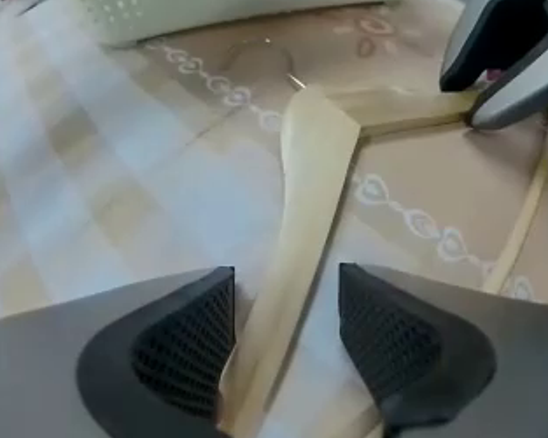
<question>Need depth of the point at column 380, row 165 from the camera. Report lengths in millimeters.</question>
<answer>140 mm</answer>
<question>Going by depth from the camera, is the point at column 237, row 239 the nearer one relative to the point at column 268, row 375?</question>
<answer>no</answer>
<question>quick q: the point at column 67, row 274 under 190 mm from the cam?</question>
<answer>yes</answer>
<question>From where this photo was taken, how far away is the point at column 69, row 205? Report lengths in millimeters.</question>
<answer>130 mm</answer>
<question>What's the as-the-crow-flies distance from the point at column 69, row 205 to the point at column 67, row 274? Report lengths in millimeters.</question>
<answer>38 mm</answer>
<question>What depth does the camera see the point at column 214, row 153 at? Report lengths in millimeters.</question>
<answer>143 mm</answer>
